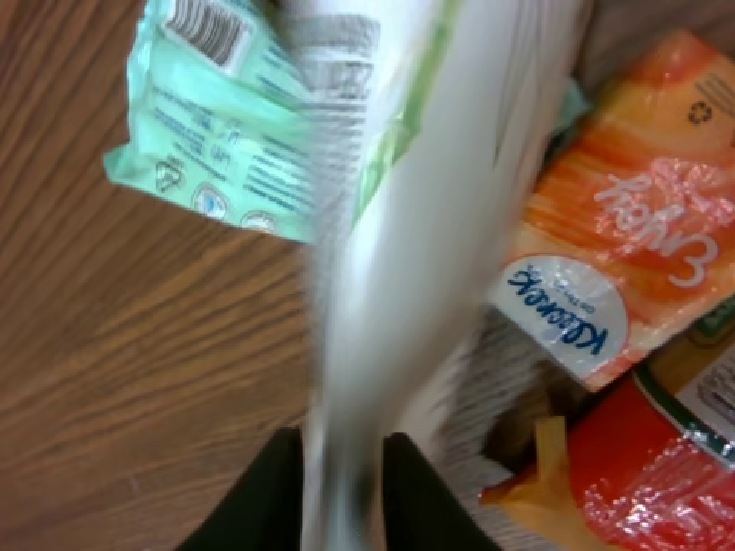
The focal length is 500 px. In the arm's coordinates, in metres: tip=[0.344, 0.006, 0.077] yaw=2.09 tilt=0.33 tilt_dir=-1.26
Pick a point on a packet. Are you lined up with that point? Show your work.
Packet: pixel (688, 192)
Going straight down, the gripper lands at: (423, 293)
Error right in the image ≈ 0.063 m
Error up in the image ≈ 0.045 m
Image right, in the arm's axes = (cos(yaw), sin(yaw)) = (cos(2.09), sin(2.09)) = (-0.496, 0.868)
Image up, in the arm's axes = (-sin(yaw), cos(yaw)) = (-0.868, -0.496)
Move = error right × image right + error up × image up = 0.063 × (-0.496, 0.868) + 0.045 × (-0.868, -0.496) = (-0.070, 0.032) m
Target = tip + move = (0.344, 0.006) + (-0.070, 0.032) = (0.274, 0.038) m
Length of the move = √((-0.070)² + 0.032²) = 0.077 m
Lined up (within 0.02 m)? 0.077 ≥ 0.02, so no
